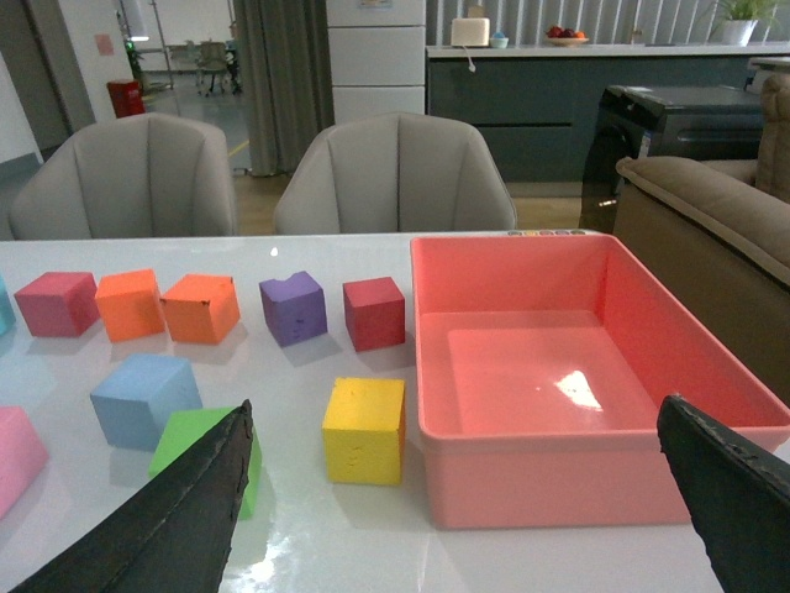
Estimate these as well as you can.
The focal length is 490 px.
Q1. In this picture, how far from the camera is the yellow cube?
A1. 14.7 inches

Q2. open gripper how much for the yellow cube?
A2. 2.5 inches

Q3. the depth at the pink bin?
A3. 13.0 inches

